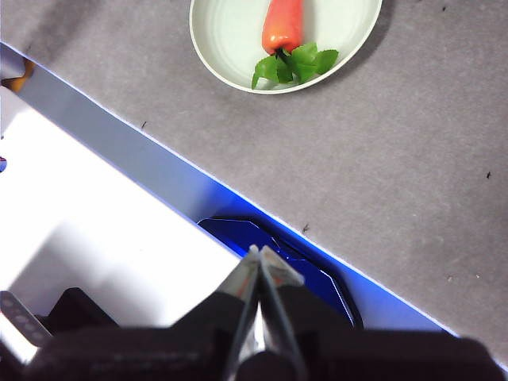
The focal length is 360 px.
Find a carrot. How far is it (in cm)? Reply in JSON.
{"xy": [282, 24], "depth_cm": 34.6}
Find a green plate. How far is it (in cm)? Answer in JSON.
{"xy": [230, 40], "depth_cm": 40.2}
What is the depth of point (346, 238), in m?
0.33
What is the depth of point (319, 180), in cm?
34.7
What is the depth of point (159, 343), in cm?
5.5
